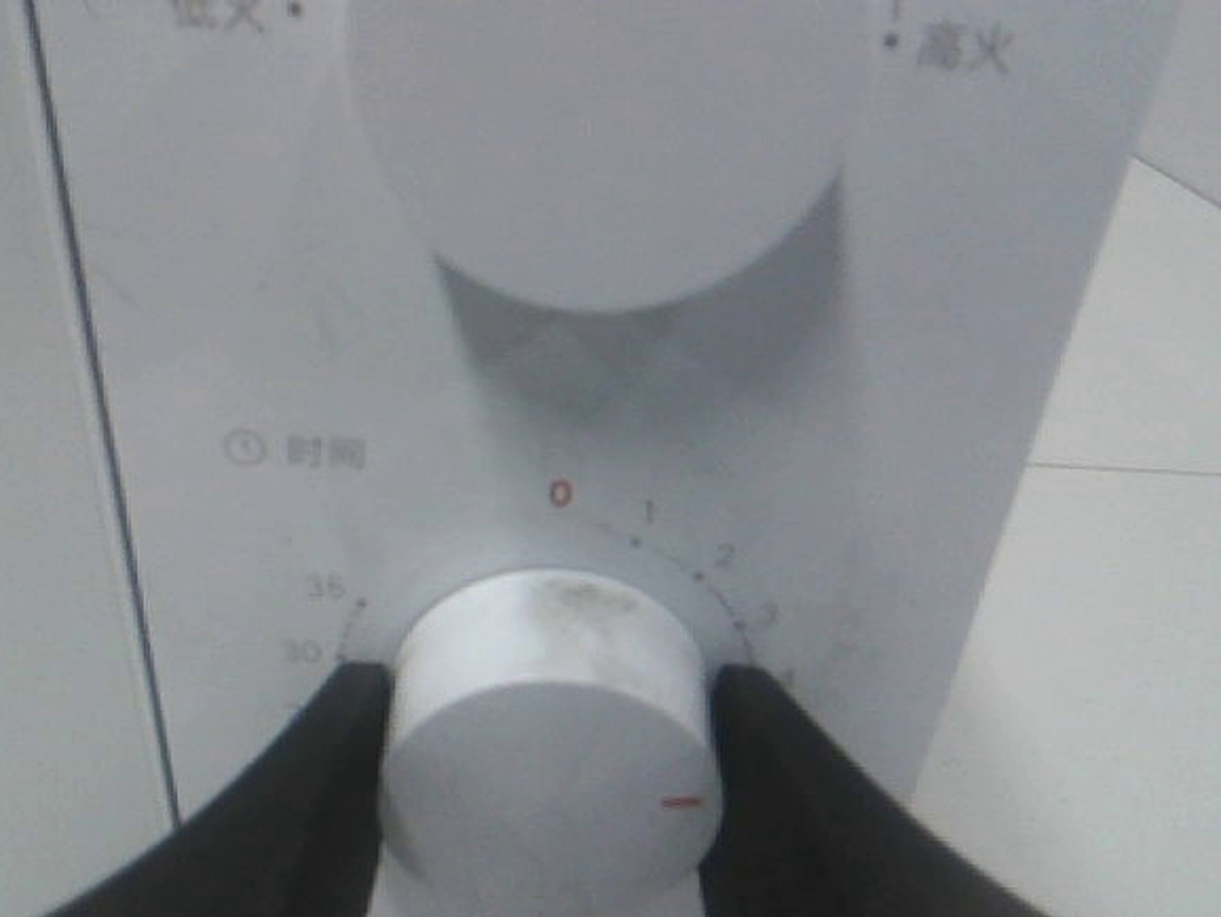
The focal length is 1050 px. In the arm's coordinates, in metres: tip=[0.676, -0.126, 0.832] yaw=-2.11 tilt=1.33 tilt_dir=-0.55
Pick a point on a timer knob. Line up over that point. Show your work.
Timer knob: pixel (541, 772)
Spot straight below the gripper: (546, 738)
Gap right in the image ≈ -0.001 m
Gap up in the image ≈ -0.012 m
Image right, in the arm's axes = (cos(yaw), sin(yaw)) = (cos(-2.11), sin(-2.11)) = (-0.513, -0.858)
Image up, in the arm's axes = (-sin(yaw), cos(yaw)) = (0.858, -0.513)
Move = gap right × image right + gap up × image up = -0.001 × (-0.513, -0.858) + (-0.012) × (0.858, -0.513) = (-0.010, 0.007) m
New position = tip + move = (0.676, -0.126) + (-0.010, 0.007) = (0.666, -0.119) m
Length of the move = √((-0.010)² + 0.007²) = 0.012 m
Lined up to begin with (within 0.02 m)? 0.012 < 0.02, so yes
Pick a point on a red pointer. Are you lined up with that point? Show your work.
Red pointer: pixel (677, 801)
Spot straight below the gripper: (546, 738)
Gap right in the image ≈ 0.013 m
Gap up in the image ≈ -0.013 m
Image right, in the arm's axes = (cos(yaw), sin(yaw)) = (cos(-2.11), sin(-2.11)) = (-0.513, -0.858)
Image up, in the arm's axes = (-sin(yaw), cos(yaw)) = (0.858, -0.513)
Move = gap right × image right + gap up × image up = 0.013 × (-0.513, -0.858) + (-0.013) × (0.858, -0.513) = (-0.018, -0.004) m
New position = tip + move = (0.676, -0.126) + (-0.018, -0.004) = (0.658, -0.130) m
Length of the move = √((-0.018)² + (-0.004)²) = 0.018 m
Lined up (within 0.02 m)? 0.018 < 0.02, so yes
